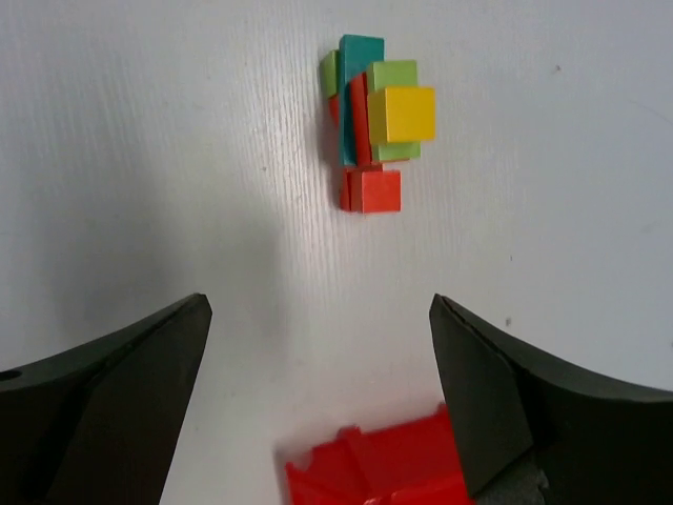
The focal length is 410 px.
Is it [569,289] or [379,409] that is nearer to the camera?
[379,409]

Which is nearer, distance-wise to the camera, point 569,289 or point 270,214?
point 270,214

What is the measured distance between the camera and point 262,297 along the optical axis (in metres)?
0.286

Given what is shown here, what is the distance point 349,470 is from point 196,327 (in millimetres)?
200

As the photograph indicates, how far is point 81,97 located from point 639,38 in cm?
40.7

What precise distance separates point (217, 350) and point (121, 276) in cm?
7.9

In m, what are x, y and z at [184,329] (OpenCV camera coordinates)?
(-0.048, 0.022, 0.128)

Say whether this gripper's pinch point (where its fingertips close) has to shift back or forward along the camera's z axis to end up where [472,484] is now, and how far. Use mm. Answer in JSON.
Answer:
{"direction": "back", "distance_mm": 42}

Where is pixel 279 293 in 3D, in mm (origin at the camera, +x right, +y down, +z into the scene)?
(-40, 24, 289)

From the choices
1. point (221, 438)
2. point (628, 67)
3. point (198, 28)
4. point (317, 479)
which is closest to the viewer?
point (198, 28)

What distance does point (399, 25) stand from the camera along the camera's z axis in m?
0.274

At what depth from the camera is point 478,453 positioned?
10.3 cm

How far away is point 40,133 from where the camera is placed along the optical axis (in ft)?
0.766

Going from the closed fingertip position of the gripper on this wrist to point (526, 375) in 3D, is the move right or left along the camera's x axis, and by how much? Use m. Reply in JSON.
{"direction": "right", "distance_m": 0.043}

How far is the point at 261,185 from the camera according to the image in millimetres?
271

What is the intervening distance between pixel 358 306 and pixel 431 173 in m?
0.112

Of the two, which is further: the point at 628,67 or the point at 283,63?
the point at 628,67

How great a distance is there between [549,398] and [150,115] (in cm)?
25.6

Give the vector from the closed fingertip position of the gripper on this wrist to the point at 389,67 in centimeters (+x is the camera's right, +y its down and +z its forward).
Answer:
(3.3, -11.2, 5.6)

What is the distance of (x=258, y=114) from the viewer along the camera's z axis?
0.262m

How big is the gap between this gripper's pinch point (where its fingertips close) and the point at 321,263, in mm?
144

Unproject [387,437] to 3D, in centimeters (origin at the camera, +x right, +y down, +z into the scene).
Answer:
(4.0, 13.9, 32.1)

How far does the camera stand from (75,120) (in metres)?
0.237

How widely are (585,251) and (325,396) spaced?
0.251 meters

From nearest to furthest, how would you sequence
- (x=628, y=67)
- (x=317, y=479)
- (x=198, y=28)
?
(x=198, y=28) → (x=317, y=479) → (x=628, y=67)

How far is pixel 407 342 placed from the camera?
12.73 inches

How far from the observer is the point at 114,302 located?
0.261 metres
